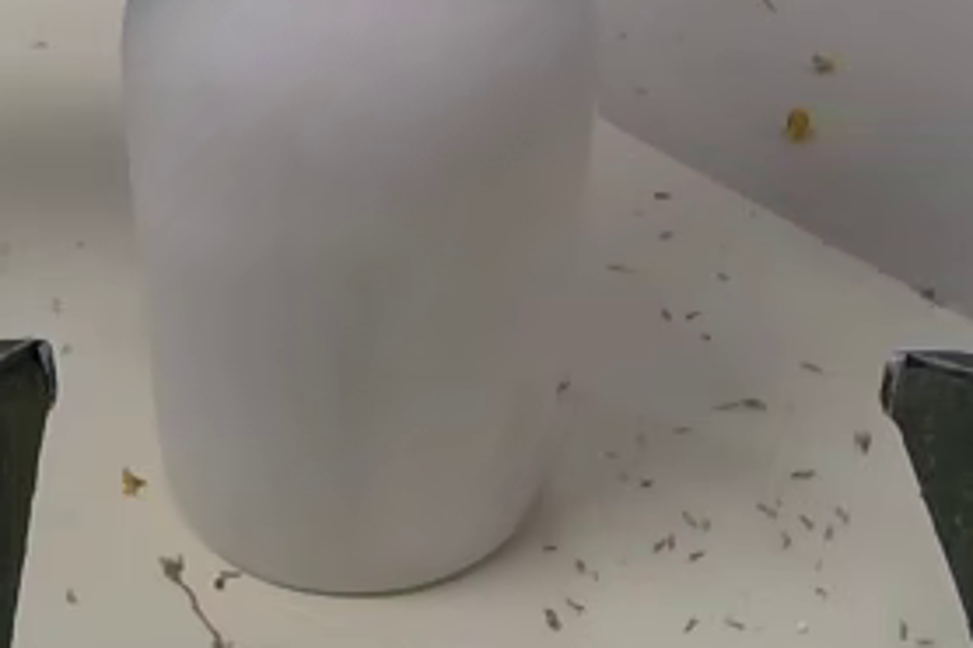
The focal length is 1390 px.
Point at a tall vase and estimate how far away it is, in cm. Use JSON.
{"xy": [355, 22], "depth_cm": 19.0}
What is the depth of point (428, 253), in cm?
20.4
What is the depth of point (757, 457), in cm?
27.9
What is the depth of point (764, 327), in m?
0.313
